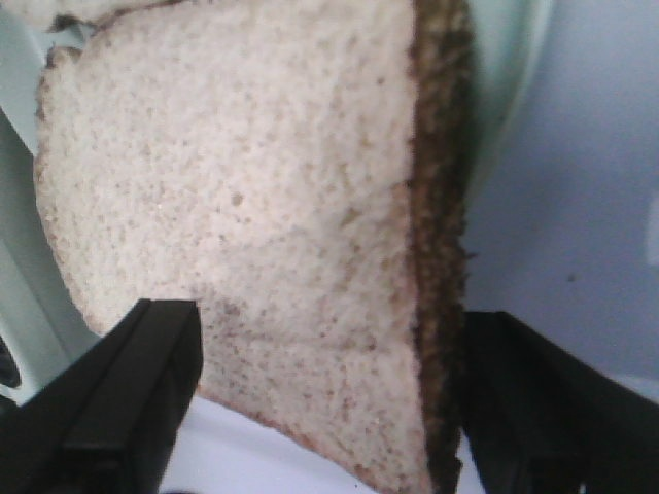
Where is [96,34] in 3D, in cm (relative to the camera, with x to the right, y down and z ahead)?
(-6.0, -4.8, 13.0)

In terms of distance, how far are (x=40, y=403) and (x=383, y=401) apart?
0.060 metres

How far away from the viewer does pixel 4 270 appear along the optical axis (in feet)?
0.551

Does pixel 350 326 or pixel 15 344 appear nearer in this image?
pixel 350 326

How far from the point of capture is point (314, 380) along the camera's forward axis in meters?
0.114

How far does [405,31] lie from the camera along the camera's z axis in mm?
77

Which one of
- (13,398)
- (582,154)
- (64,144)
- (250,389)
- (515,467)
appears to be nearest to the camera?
(515,467)

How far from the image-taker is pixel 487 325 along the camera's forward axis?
0.103 metres

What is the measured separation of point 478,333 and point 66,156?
0.416 ft

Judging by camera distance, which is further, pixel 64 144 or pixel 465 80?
pixel 64 144

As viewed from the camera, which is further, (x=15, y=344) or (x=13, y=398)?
(x=13, y=398)

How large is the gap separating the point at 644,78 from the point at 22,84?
0.178m

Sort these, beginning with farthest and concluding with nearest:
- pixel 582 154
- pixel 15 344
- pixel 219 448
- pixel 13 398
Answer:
pixel 219 448 > pixel 13 398 > pixel 15 344 > pixel 582 154

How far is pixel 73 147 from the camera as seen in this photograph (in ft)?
0.487

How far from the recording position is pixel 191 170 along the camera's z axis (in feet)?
0.400

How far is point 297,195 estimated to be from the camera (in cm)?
10.1

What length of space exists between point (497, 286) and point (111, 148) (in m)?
0.107

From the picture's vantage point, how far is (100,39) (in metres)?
0.129

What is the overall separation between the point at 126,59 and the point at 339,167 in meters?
0.068

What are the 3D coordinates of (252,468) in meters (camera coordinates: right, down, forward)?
(-0.036, 0.114, 0.237)

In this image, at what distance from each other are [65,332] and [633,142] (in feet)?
0.607

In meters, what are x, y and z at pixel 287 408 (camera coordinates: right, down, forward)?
(-0.010, 0.044, 0.122)

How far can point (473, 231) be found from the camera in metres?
0.117
